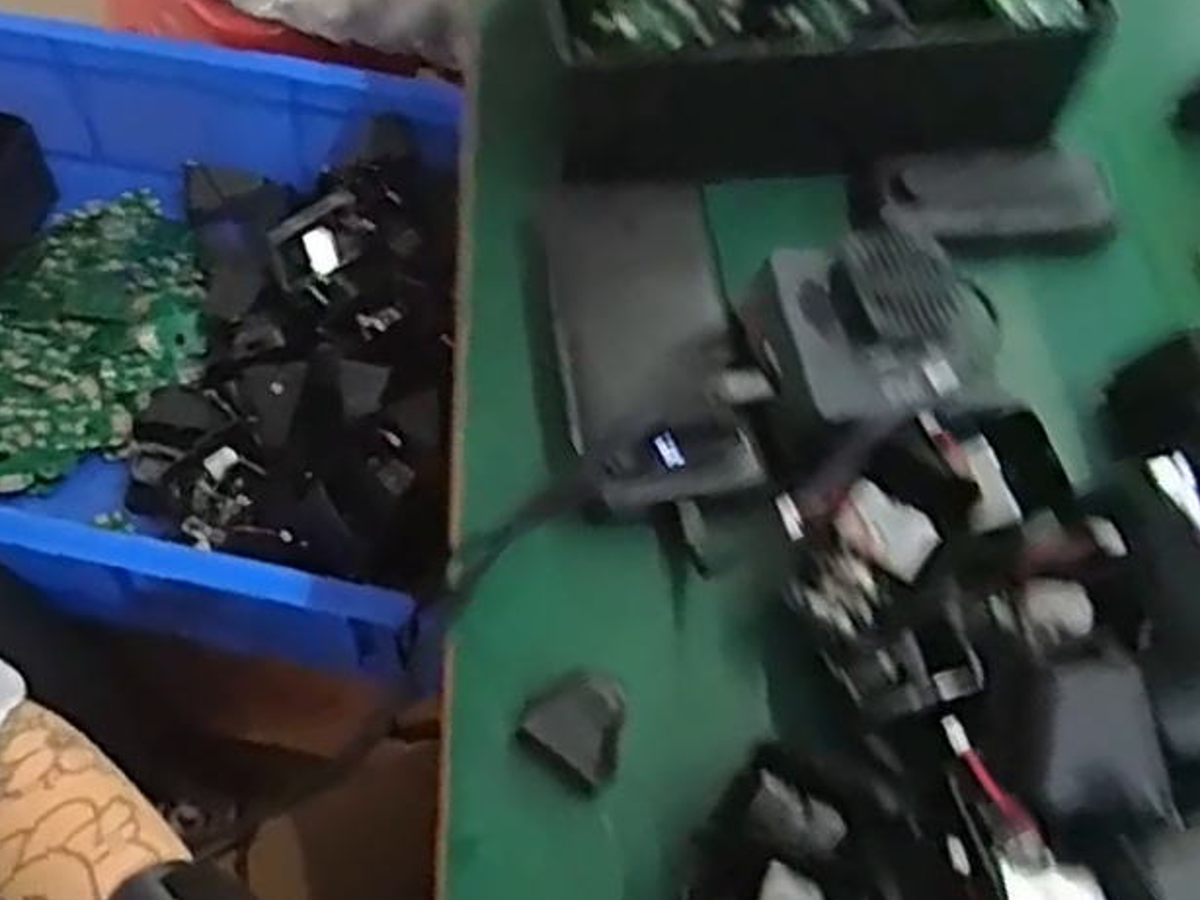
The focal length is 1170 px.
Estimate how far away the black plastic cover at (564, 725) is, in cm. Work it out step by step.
Edges: (583, 669), (583, 795)
Actual size ≈ 4.4 cm
Size in pixels = 795 − 669 = 126 px
Depth = focal length × actual size / size in pixels = 1170 × 4.4 / 126 = 40.9 cm
